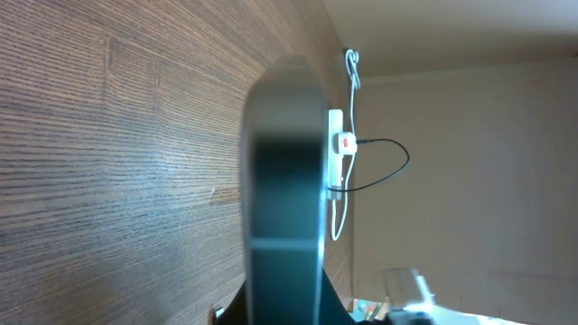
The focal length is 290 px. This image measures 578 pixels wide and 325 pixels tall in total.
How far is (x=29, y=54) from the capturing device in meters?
0.130

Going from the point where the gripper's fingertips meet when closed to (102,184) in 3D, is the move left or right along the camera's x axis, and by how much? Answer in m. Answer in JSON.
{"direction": "left", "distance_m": 0.103}

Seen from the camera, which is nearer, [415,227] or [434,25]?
[434,25]

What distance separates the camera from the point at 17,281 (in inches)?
4.93

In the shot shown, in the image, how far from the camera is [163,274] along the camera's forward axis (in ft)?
0.663

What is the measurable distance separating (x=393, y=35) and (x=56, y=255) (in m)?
0.802

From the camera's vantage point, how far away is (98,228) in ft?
0.520

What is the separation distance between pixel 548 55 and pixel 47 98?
113.1 centimetres

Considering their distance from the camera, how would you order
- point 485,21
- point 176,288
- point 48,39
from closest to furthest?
1. point 48,39
2. point 176,288
3. point 485,21

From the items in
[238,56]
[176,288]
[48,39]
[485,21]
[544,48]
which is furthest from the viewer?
[544,48]

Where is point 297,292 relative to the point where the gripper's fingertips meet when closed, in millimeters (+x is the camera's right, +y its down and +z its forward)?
(3, -8, -36)

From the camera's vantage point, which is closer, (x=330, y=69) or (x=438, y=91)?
(x=330, y=69)

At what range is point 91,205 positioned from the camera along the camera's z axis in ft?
0.508

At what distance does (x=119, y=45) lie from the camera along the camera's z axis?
17.1 centimetres

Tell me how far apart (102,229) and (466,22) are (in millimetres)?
804

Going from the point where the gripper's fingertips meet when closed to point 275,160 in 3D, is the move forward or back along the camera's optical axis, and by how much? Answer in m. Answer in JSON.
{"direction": "back", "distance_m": 0.044}

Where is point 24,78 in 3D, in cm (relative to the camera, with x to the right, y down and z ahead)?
(-11.7, -3.7, 12.8)

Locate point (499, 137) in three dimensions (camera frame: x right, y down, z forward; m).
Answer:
(0.618, -0.075, 0.854)

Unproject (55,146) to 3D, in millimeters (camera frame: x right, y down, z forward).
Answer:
(-112, -8, 139)

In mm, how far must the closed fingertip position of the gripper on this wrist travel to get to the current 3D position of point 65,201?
121

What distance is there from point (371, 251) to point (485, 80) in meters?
0.636

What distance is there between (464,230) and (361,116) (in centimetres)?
48.1

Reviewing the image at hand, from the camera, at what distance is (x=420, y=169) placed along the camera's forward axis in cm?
93.3

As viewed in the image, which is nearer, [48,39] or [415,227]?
[48,39]

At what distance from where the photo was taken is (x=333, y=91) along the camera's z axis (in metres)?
0.700

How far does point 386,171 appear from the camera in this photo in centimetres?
97.2

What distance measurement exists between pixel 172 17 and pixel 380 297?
1018mm
